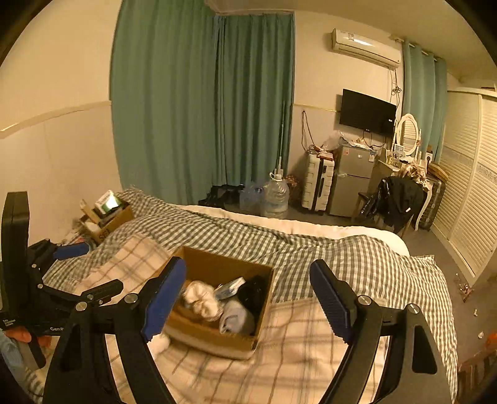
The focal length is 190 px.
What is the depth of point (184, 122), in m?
1.53
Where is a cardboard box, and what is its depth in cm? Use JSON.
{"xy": [125, 215], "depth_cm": 63.2}
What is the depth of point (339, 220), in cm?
194.0
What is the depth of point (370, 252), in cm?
43.4
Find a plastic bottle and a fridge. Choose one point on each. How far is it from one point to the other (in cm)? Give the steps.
Plastic bottle: at (276, 192), depth: about 178.8 cm
Fridge: at (354, 162), depth: about 171.6 cm
Difference in the image plane: about 88.7 cm
Depth difference = 178.8 - 171.6 = 7.2 cm
Straight-line distance = sqrt(difference in the image plane^2 + depth difference^2) = sqrt(88.7^2 + 7.2^2) = 89.0 cm
